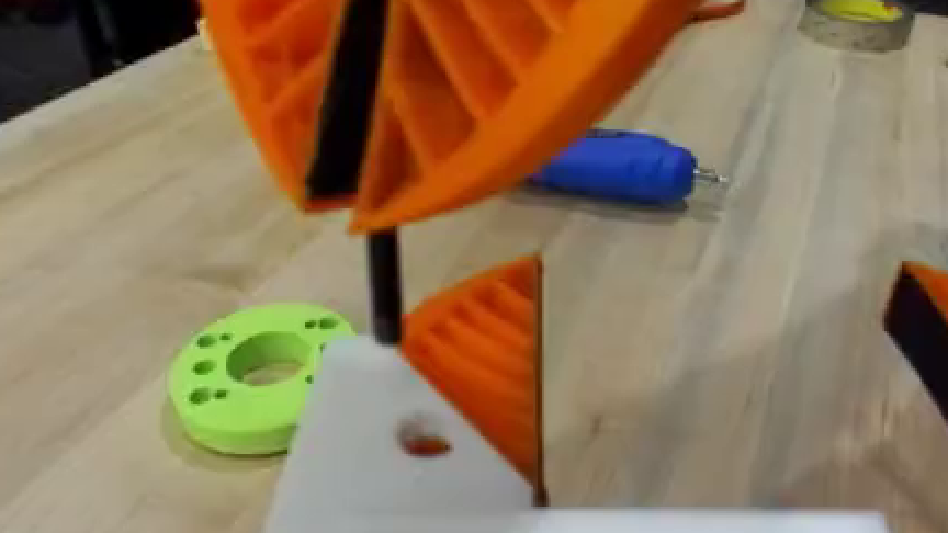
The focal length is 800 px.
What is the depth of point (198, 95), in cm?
67.5
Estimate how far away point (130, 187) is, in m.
0.55
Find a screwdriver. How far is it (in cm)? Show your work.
Position in the image: (624, 165)
Edge pixels: (626, 200), (634, 132)
Apparent span = sqrt((634 - 626)^2 + (200 - 132)^2) = 68 px
Real span: about 4.4 cm
Depth = focal length * real span / apparent span = 800 * 4.4 / 68 = 51.8 cm
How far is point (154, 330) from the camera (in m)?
0.42
